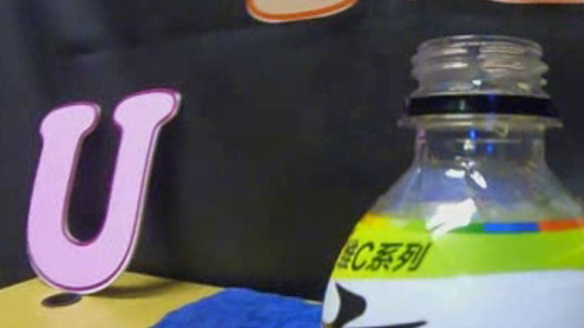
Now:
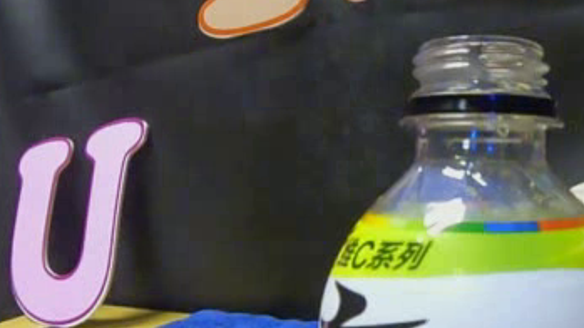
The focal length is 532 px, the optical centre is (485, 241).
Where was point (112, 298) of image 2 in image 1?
[133, 267]
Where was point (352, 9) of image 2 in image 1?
[404, 6]
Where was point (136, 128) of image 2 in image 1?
[168, 99]
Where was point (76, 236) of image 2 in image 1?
[99, 204]
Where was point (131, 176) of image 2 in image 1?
[160, 147]
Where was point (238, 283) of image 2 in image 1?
[266, 260]
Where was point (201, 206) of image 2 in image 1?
[232, 185]
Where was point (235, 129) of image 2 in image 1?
[274, 113]
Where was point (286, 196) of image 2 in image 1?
[321, 183]
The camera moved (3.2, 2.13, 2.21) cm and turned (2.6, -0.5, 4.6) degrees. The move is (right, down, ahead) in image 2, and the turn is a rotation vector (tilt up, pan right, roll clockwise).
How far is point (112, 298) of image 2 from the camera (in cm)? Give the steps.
Same point in image 1: (133, 267)
Lens distortion: too large to triangulate
Estimated depth ≈ 60.9 cm
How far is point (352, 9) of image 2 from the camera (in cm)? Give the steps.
Same point in image 1: (404, 6)
Lens distortion: too large to triangulate
Estimated depth ≈ 43.3 cm
